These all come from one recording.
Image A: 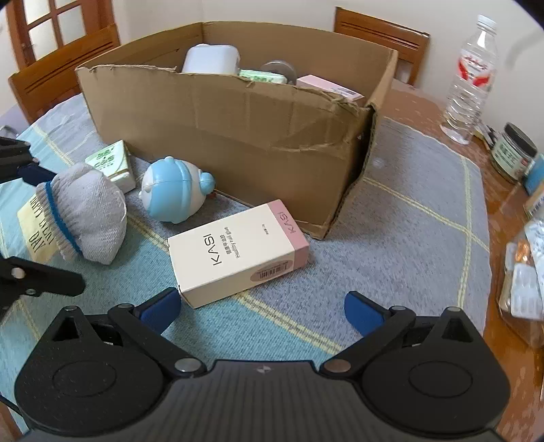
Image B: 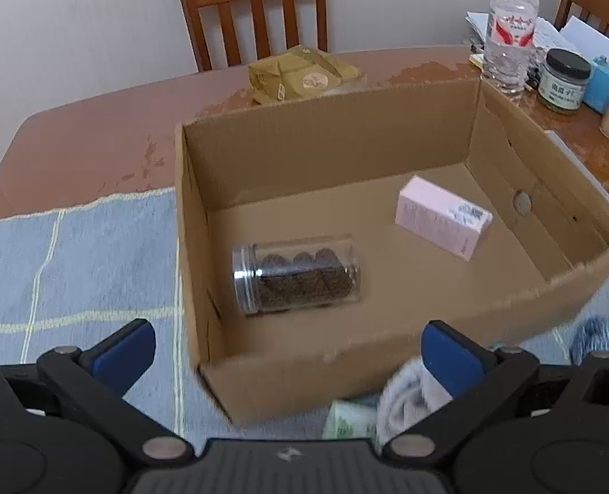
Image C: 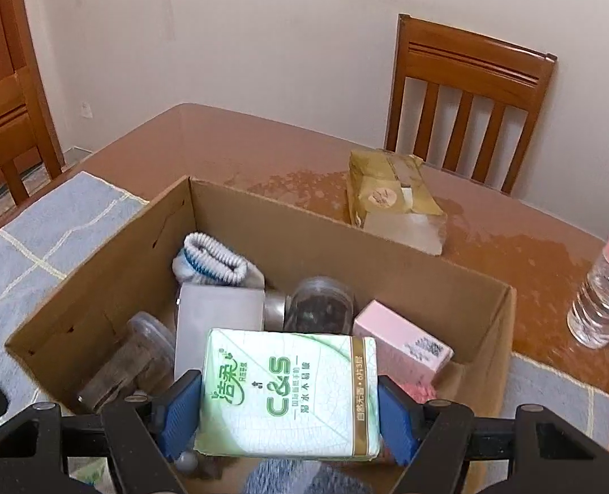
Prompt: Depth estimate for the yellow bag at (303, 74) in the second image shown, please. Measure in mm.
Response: About 447 mm.

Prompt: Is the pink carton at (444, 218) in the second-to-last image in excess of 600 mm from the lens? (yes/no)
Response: No.

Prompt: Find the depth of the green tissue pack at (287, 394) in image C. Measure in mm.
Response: About 119 mm.

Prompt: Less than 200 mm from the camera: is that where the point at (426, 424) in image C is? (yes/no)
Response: Yes.

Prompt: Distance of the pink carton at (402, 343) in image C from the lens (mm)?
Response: About 308 mm.

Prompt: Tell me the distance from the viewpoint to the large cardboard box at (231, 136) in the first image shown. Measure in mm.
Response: About 137 mm.

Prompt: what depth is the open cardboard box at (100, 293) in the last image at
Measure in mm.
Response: About 287 mm.

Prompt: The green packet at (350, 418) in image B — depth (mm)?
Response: About 245 mm.

